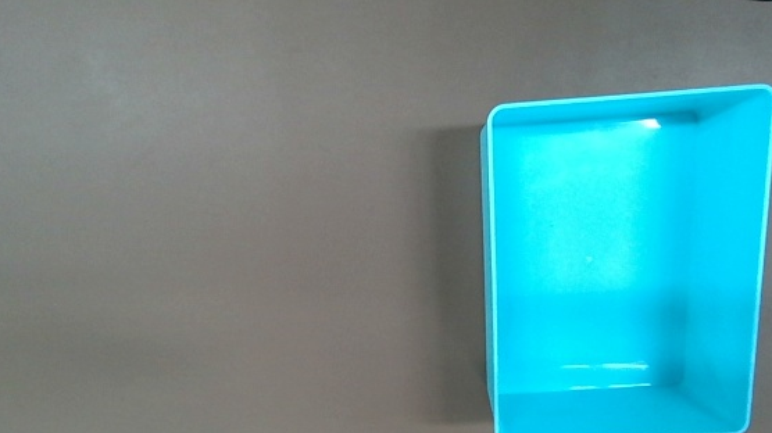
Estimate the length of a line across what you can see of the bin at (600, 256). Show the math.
Real span ~ 24.6 cm
Opposite edges: (485, 270), (762, 261)
Span in the image = sqrt((762 - 485)**2 + (270 - 261)**2) = 277 px
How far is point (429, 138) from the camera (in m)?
0.56
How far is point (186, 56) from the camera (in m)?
0.55
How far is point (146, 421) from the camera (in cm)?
64.8
